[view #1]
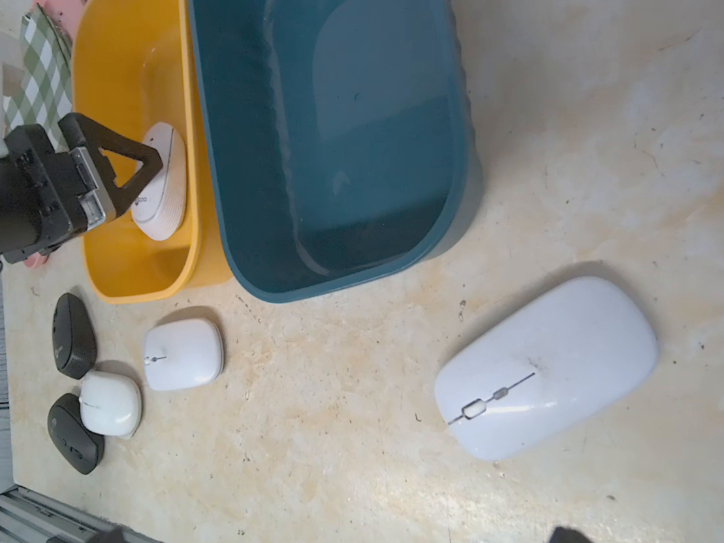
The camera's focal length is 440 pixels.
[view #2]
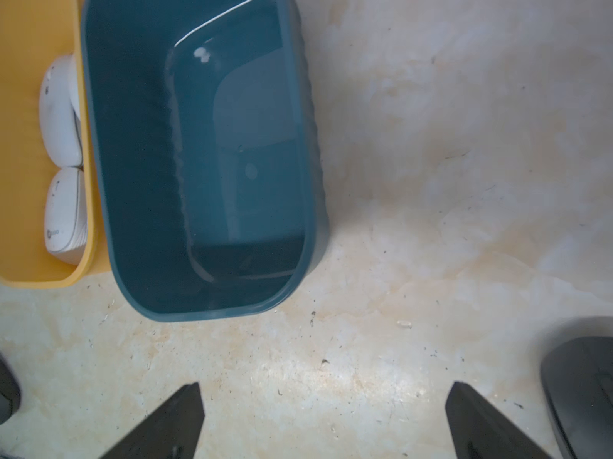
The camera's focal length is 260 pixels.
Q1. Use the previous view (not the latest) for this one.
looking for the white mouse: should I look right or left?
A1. right

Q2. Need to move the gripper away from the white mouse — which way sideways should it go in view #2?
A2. right

